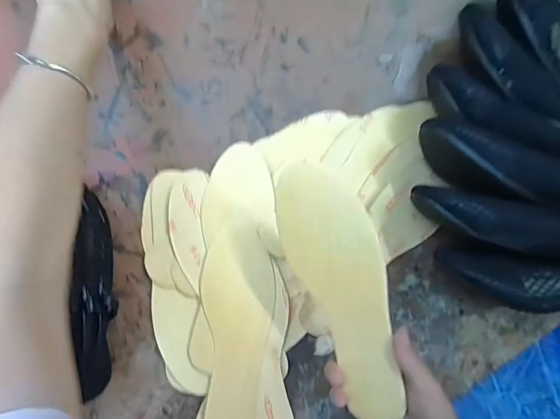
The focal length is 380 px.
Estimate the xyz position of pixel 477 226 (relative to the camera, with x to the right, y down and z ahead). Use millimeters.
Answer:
(165, 15, 334)

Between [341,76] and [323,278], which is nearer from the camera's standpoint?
[323,278]

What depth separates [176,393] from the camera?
1.331ft

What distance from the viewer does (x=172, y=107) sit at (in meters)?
0.415

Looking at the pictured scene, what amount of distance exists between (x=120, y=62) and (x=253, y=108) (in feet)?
0.526

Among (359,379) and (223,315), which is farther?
(223,315)

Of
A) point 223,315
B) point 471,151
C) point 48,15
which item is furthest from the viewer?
point 223,315

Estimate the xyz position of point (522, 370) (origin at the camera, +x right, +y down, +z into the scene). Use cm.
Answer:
(65.1, 43.9, 107.7)

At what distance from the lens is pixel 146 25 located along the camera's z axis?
41.9 cm

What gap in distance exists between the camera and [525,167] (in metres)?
0.329

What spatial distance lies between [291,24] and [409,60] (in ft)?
0.445

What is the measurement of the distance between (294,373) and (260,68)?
0.338 m

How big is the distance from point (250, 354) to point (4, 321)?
25.9 cm

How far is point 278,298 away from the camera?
1.293 feet

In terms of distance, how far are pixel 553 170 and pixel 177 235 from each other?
0.344 metres

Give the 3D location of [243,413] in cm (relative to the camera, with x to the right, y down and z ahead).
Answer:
(-3.9, 21.6, 39.3)

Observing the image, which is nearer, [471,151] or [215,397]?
[471,151]

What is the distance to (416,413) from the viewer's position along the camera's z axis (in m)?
0.327

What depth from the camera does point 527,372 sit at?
1077mm

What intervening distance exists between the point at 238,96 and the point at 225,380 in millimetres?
308

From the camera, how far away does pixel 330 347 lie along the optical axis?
1.090ft

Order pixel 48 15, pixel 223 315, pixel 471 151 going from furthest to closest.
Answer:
pixel 223 315 → pixel 471 151 → pixel 48 15

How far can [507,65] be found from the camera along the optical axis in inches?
13.88
